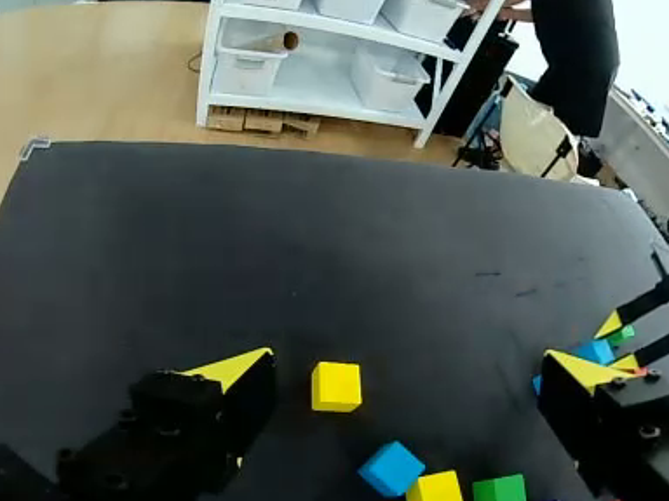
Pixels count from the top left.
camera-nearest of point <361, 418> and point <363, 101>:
Point <361, 418>
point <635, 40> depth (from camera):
1.88 m
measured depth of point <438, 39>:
1.38 m
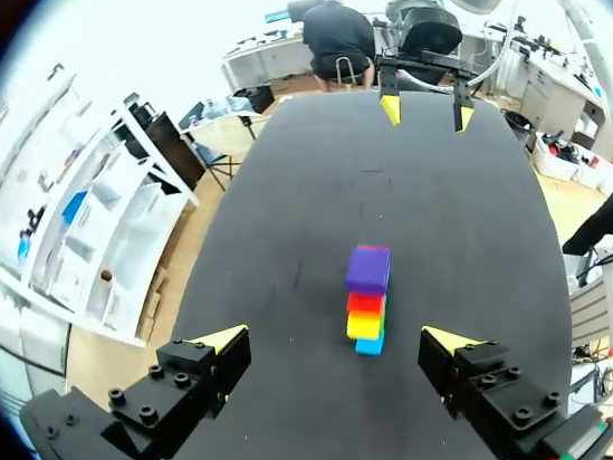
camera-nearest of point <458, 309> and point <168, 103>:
Point <458, 309>
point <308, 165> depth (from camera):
0.48 m
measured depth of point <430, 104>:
0.51 m
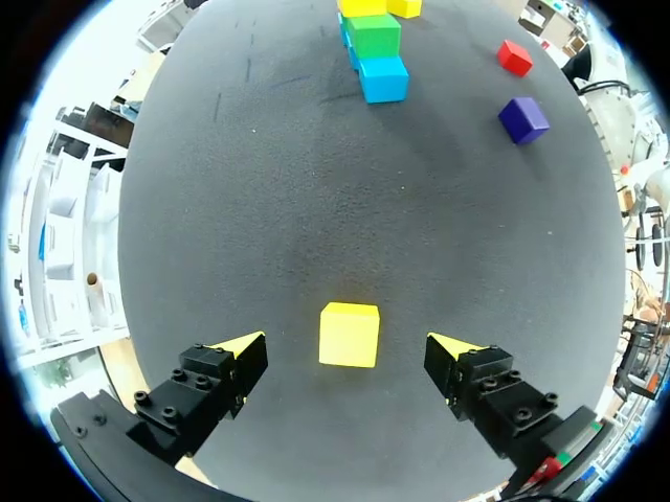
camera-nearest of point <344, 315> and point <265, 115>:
Point <344, 315>
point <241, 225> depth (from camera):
0.15 m
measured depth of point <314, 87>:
0.14 m
